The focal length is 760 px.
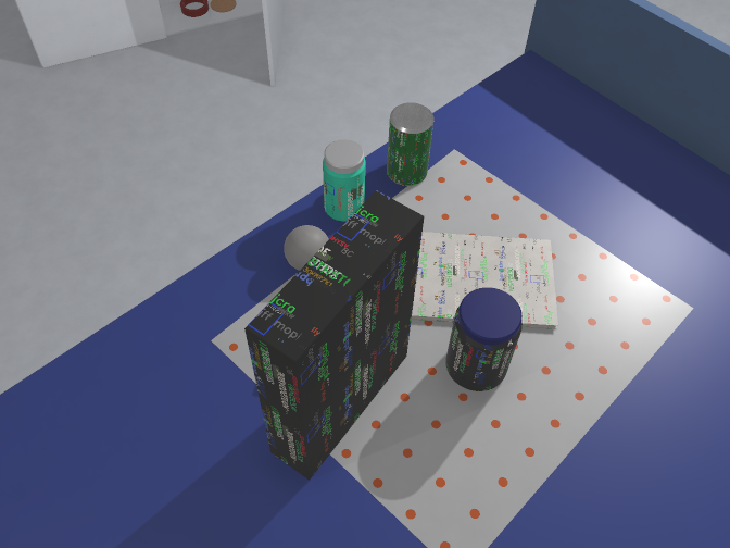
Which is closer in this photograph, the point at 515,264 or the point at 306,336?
the point at 306,336

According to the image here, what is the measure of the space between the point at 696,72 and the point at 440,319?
1.865 ft

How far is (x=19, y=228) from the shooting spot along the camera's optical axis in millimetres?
2149

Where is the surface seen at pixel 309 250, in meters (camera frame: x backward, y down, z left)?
(-1.067, -0.033, 0.078)

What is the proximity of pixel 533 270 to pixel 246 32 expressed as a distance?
6.226ft

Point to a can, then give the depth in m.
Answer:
(410, 144), 1.139 m

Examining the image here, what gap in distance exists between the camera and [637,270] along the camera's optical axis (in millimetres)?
1130

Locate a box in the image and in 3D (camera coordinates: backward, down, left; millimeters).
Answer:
(336, 332), at (-745, 57, 28)

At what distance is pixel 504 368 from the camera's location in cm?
97.2

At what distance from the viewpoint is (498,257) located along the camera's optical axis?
112.7cm

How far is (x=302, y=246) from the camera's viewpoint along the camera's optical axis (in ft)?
3.500

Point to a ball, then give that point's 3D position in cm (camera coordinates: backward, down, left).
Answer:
(303, 245), at (-106.7, -4.0, 8.6)

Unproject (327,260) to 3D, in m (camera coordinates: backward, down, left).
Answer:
(-0.760, -0.013, 0.037)

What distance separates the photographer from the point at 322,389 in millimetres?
798

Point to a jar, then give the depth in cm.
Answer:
(483, 338), 90.4 cm

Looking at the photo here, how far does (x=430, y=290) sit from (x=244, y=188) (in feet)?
4.185

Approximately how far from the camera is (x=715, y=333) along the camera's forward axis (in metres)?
1.069

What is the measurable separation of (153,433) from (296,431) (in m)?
0.238

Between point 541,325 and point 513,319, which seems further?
point 541,325

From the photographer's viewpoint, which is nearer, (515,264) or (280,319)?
(280,319)

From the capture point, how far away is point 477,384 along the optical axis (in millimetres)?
987
